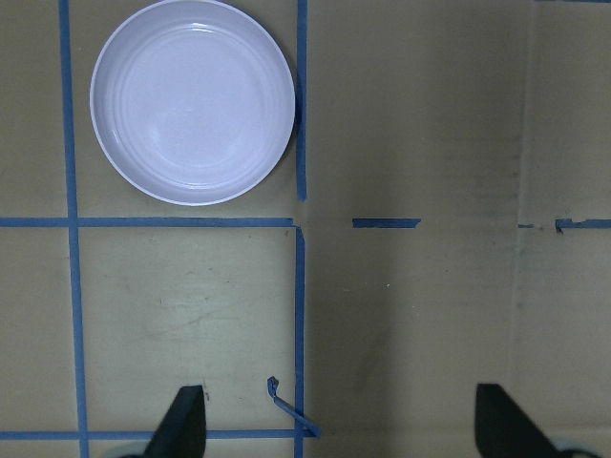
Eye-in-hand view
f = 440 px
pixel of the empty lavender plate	(193, 100)
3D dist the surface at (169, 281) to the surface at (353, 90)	28 cm
